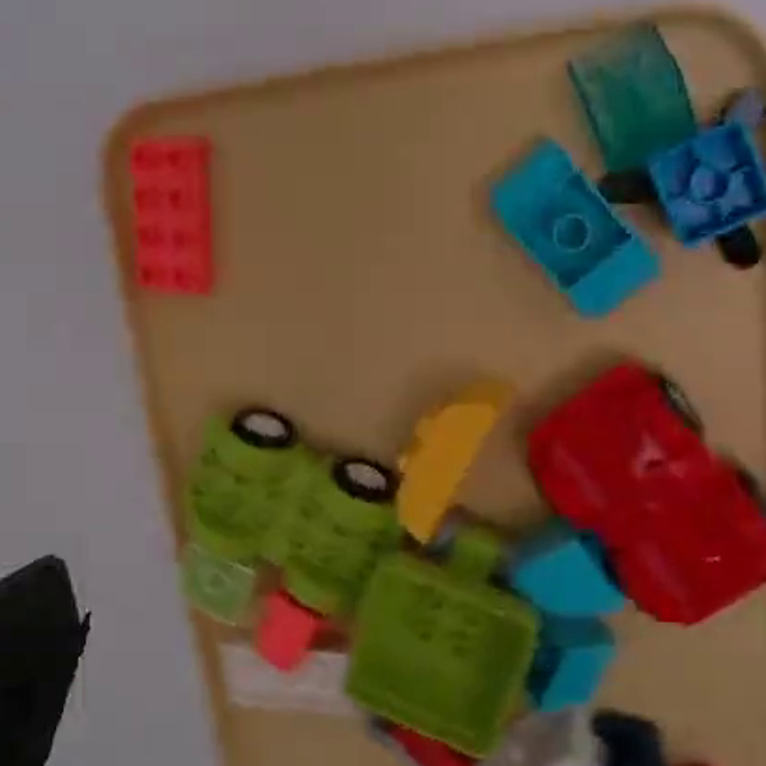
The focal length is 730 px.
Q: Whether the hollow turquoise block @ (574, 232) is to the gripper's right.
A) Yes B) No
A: A
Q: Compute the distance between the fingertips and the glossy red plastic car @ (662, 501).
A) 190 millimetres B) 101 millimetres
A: A
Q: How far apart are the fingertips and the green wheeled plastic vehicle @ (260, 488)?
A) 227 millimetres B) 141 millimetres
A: A
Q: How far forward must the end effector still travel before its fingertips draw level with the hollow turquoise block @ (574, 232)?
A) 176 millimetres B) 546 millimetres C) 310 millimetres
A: A
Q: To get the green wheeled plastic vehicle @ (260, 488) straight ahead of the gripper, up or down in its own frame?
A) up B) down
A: B
